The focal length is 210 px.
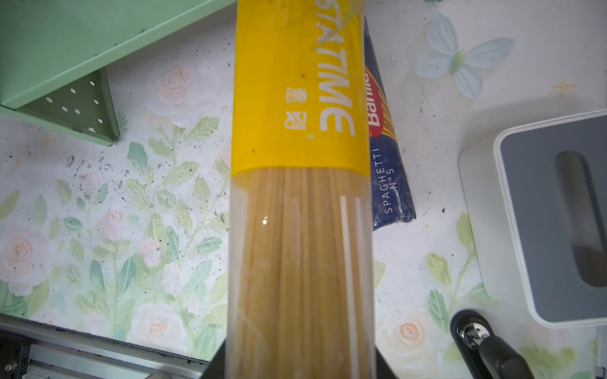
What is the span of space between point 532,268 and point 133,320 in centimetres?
49.0

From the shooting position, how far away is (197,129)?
1.046 ft

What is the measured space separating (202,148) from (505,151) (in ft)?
1.184

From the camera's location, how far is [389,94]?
0.284 meters

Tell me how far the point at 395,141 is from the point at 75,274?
50.0cm

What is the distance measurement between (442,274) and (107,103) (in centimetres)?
53.8

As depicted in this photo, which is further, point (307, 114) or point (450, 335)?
point (450, 335)

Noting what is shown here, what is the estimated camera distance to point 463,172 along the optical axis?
0.257 m

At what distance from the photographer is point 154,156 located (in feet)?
1.070

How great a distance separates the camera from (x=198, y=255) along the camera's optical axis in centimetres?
30.8

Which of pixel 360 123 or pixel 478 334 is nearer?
pixel 360 123

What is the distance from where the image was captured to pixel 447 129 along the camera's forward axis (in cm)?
27.2

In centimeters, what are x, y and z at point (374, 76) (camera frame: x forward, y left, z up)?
(24.7, -8.9, 13.5)

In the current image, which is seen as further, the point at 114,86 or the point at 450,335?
the point at 114,86

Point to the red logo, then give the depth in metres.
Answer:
[376, 106], 0.241 metres

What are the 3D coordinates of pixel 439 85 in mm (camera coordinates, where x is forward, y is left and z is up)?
(277, -185, 140)

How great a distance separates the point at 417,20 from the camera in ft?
0.935

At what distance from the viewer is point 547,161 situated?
0.201 metres
